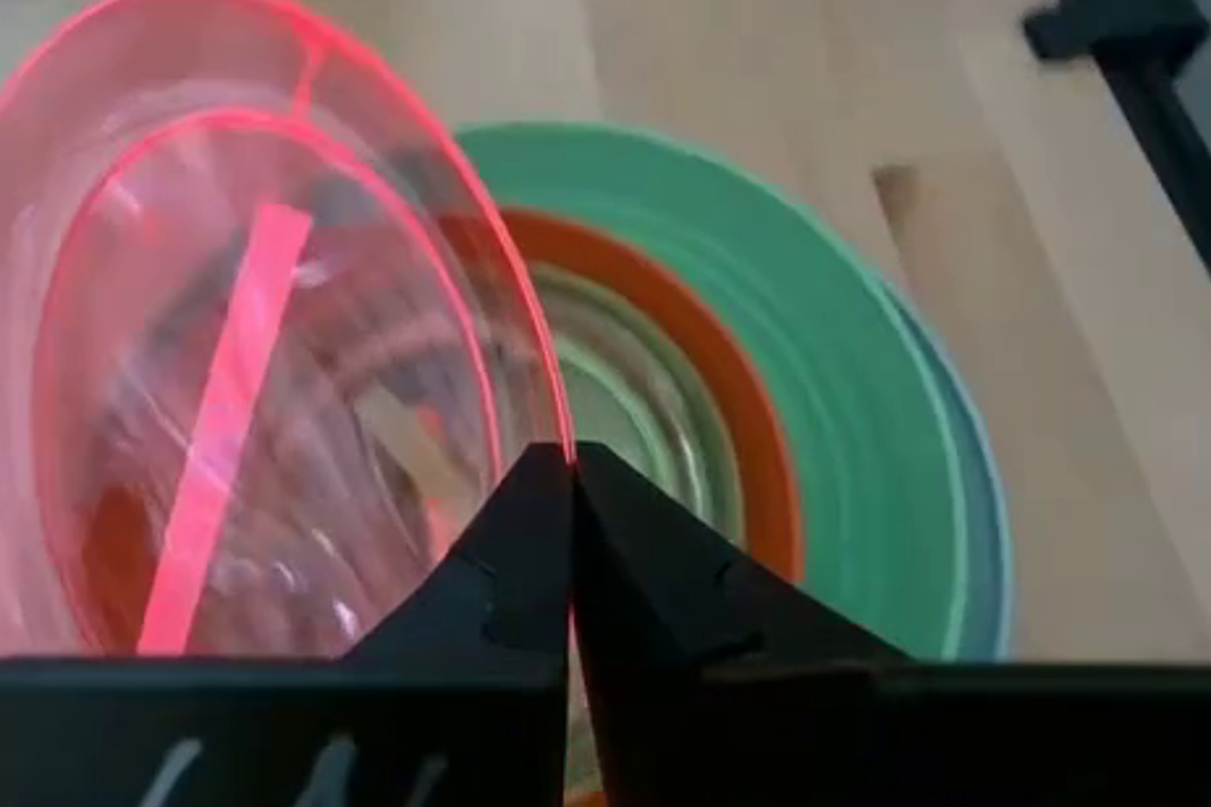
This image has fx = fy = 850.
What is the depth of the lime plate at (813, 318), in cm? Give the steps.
True size: about 17.0 cm
Edge pixels: (598, 126), (969, 594)
Size in pixels = sqrt((969 - 598)^2 + (594 - 126)^2) = 597 px
Distance = focal length * true size / size in pixels = 850 * 17.0 / 597 = 24.2 cm
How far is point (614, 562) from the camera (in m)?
0.077
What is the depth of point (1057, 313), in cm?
26.8
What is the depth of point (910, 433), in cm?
22.1
